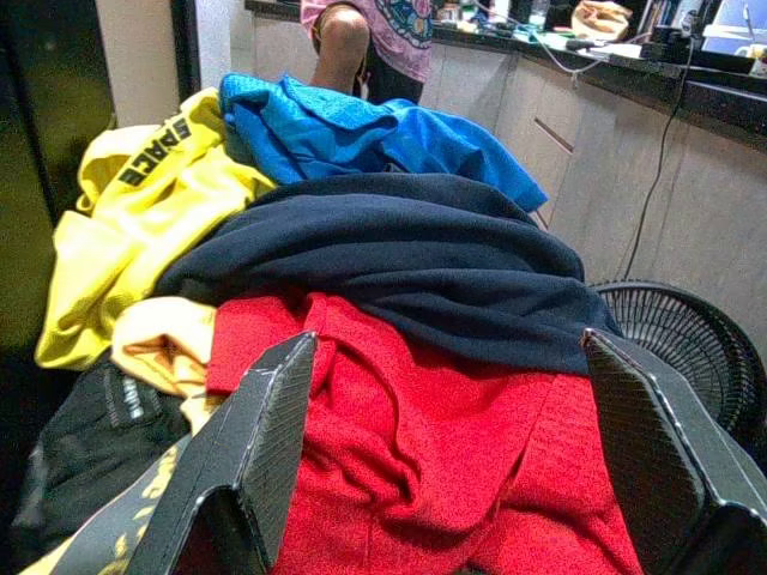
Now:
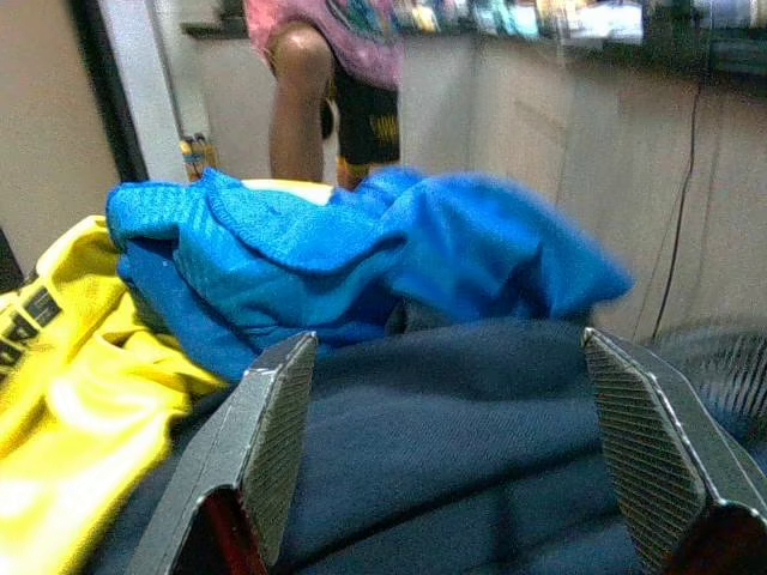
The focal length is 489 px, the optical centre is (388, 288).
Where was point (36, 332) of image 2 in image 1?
[177, 142]
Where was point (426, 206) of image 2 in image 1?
[414, 119]
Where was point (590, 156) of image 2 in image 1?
[586, 169]
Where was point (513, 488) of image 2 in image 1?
[427, 237]
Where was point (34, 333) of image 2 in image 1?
[175, 142]
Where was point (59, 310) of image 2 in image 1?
[190, 134]
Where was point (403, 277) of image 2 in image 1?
[392, 149]
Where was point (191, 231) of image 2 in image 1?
[275, 97]
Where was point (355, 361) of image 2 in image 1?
[356, 179]
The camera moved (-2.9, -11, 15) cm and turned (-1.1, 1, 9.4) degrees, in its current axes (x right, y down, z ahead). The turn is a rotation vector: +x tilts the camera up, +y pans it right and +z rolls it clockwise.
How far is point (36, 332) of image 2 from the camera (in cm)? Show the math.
Same point in image 1: (177, 142)
Lens distortion: small
Corrected for the turn = (177, 142) rotated by (1.1, -1, -9.4) degrees = (144, 168)
Parallax in y = 168 - 332 = -164 px
Pixels from centre = 168 - 288 = -120 px
Depth = (focal length · move down - pixels from centre · move ahead) / parallax = (489 · (-11) - (-120) · 15) / (-164) = (-5379 - (-1800)) / (-164) = -3579 / (-164) = 21.8 cm
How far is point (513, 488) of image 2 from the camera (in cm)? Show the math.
Same point in image 1: (427, 237)
Lens distortion: small
Corrected for the turn = (427, 237) rotated by (1.1, -1, -9.4) degrees = (409, 223)
Parallax in y = 223 - 488 = -265 px
Pixels from centre = 223 - 288 = -65 px
Depth = (focal length · move down - pixels from centre · move ahead) / parallax = (489 · (-11) - (-65) · 15) / (-265) = (-5379 - (-975)) / (-265) = -4404 / (-265) = 16.6 cm
